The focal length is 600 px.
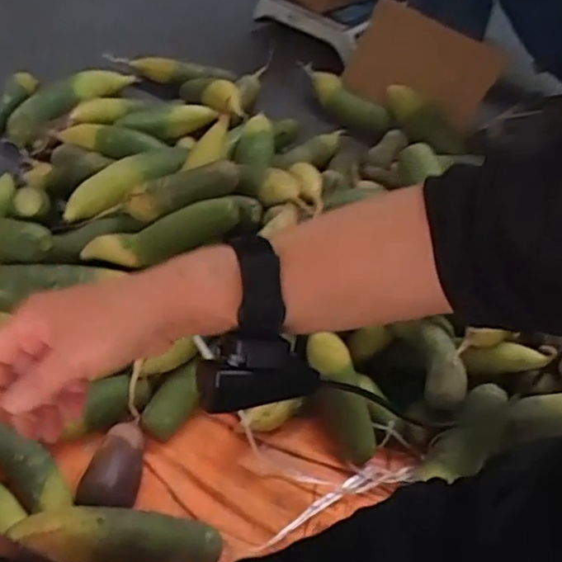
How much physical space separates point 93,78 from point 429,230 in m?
1.07

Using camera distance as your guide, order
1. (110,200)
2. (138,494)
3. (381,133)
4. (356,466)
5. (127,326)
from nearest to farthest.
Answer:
(127,326)
(138,494)
(356,466)
(110,200)
(381,133)

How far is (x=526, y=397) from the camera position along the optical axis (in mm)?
821

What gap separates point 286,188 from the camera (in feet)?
2.97

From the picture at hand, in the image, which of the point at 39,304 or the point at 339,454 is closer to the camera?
the point at 39,304

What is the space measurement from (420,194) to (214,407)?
0.17 meters

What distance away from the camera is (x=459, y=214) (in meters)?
0.36

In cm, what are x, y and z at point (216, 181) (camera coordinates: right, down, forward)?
(-9.3, -13.3, 85.4)

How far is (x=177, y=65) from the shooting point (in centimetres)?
130.9

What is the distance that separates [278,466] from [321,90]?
880 millimetres

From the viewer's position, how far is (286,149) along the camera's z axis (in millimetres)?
1234

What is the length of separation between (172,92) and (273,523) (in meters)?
0.95

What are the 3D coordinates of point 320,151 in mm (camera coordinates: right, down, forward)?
(66, -243, 1246)

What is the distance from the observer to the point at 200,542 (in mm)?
660

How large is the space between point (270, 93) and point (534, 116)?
0.55m

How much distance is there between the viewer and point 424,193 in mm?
370

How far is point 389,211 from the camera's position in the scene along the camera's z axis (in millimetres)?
371

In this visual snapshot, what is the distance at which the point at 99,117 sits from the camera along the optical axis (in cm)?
110.2

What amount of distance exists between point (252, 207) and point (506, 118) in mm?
761

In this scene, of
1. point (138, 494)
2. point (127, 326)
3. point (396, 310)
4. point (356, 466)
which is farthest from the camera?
point (356, 466)

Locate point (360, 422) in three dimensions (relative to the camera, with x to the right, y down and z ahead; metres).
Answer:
(0.106, 0.197, 0.843)

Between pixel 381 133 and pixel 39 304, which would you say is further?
pixel 381 133

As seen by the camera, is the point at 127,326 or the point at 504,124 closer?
the point at 127,326
